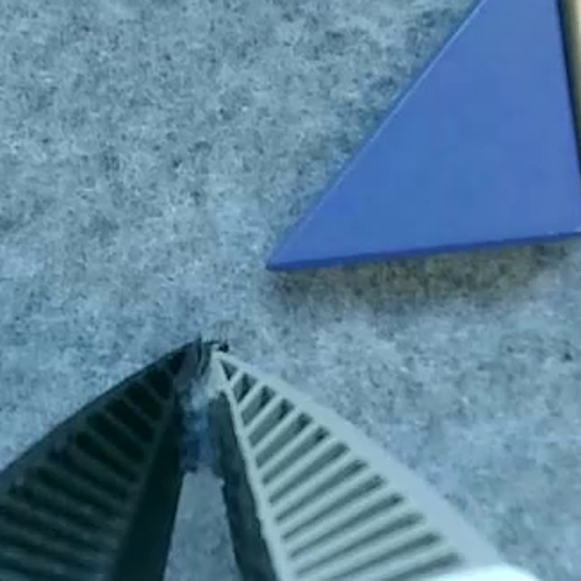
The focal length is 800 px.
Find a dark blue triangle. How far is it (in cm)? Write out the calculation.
Position in the image: (471, 164)
Opposite edges: (401, 97), (570, 234)
Apparent size = √((570 − 401)² + (234 − 97)²) = 218 px
Physical size ≈ 3.2 cm
Depth = focal length × physical size / apparent size = 800 × 3.2 / 218 = 11.7 cm
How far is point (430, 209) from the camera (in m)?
0.12
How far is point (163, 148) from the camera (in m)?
0.14
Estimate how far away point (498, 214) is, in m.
0.12
